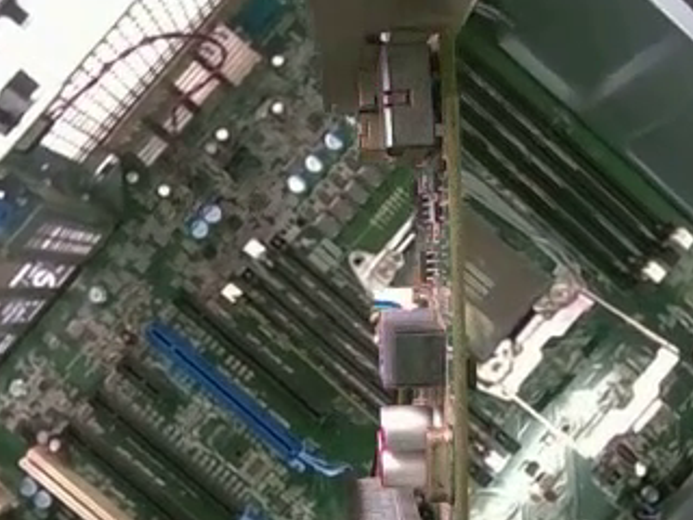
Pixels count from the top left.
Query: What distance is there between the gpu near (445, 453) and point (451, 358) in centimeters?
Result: 1.5
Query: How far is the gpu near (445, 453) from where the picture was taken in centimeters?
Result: 12.7
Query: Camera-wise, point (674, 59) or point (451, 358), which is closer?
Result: point (451, 358)
